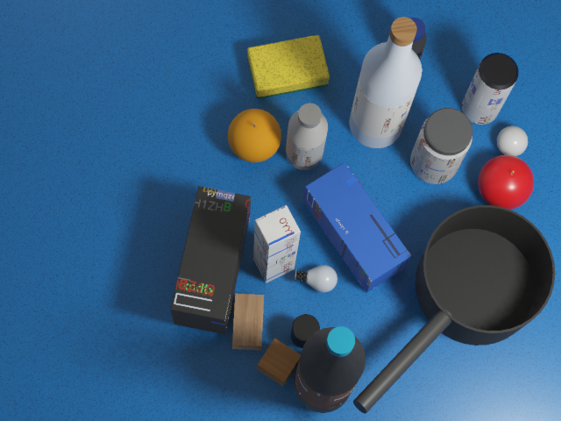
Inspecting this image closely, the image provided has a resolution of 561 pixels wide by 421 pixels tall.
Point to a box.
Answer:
(211, 260)

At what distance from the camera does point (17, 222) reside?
63.31 inches

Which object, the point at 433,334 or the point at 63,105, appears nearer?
the point at 433,334

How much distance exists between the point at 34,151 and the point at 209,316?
36.7cm

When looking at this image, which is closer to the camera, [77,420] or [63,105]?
[77,420]

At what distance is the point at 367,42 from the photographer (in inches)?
67.14

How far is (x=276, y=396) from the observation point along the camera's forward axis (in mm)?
1549

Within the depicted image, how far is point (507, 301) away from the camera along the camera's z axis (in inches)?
62.71

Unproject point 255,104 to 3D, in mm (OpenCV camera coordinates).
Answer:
(-35, -150, 1671)

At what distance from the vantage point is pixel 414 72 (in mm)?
1466

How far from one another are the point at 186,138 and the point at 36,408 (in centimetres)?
42.1

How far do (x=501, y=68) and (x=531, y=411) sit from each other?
0.454 meters

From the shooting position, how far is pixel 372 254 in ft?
5.064

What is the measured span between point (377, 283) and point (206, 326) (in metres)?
0.236

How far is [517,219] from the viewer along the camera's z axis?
1545 millimetres

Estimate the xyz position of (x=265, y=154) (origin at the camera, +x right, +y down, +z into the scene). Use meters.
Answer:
(-0.021, -0.076, 1.600)

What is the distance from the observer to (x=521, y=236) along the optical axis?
1.579m

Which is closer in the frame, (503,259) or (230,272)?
(230,272)
